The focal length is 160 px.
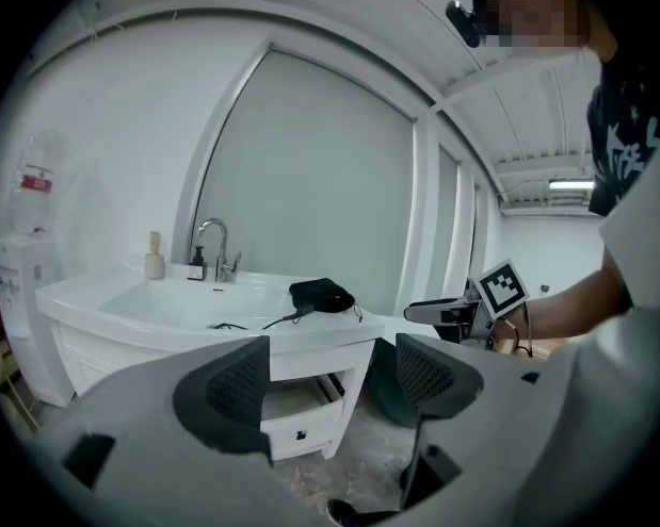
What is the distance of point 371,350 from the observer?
46.1 cm

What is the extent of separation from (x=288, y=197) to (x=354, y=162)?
58.3 centimetres

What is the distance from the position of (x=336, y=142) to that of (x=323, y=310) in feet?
3.678

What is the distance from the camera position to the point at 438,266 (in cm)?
165.5

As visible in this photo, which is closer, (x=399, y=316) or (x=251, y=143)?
(x=251, y=143)

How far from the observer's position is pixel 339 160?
101.1cm

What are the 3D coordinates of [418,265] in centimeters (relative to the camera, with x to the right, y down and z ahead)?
(74.2, 2.1, 124.9)

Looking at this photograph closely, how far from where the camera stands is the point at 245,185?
30.99 inches

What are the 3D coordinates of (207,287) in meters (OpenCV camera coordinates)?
(-0.489, 0.101, 0.554)

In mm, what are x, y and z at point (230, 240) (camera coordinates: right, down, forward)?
(-536, -124, 790)

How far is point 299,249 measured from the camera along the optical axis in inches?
38.19

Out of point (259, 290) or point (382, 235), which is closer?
point (259, 290)

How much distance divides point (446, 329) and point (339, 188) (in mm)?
1033

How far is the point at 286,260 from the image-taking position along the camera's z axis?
0.941 meters

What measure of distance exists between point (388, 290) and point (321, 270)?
2.181 ft

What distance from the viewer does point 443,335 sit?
0.776ft

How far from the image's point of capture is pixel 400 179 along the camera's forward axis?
1280 millimetres

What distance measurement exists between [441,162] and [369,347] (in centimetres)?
228.0

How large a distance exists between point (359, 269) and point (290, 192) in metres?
0.721

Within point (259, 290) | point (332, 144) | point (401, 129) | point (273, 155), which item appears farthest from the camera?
point (401, 129)

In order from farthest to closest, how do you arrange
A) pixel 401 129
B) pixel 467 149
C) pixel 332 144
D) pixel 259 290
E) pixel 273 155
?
pixel 467 149, pixel 401 129, pixel 332 144, pixel 273 155, pixel 259 290

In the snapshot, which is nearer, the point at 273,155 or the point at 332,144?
the point at 273,155

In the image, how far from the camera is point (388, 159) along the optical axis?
3.939ft
